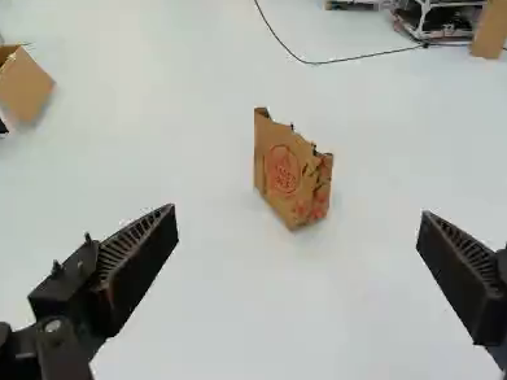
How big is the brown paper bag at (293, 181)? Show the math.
Actual span ≈ 36.7 cm
Edges: (293, 130), (293, 228)
Span in the image = 228 - 130 = 98 px
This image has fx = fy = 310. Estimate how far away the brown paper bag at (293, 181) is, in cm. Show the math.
Depth = focal length · actual span / span in the image = 310 · 36.7 / 98 = 116.1 cm
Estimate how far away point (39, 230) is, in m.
1.168
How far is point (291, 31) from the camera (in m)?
2.713
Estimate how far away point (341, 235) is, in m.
1.182
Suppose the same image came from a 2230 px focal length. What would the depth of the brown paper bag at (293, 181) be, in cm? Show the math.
Depth = focal length · actual span / span in the image = 2230 · 36.7 / 98 = 835.1 cm
